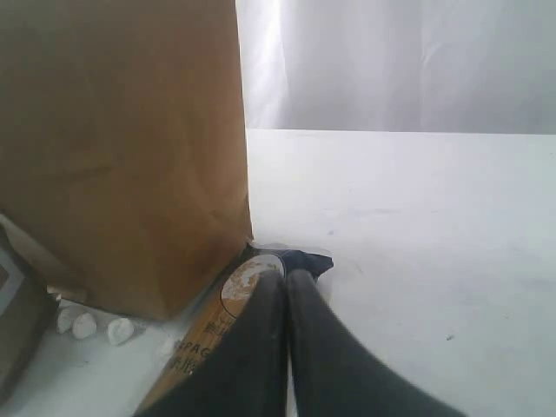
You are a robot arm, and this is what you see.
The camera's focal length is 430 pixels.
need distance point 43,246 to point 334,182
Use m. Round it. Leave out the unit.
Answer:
0.36
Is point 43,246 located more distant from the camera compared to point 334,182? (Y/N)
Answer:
N
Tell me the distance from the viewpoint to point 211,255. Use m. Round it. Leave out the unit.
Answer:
0.40
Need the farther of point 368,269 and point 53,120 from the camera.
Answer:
point 368,269
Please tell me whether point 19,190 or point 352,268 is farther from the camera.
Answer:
point 352,268
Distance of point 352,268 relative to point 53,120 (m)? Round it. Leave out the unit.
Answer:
0.29
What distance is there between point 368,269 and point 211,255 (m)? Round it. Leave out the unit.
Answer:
0.15
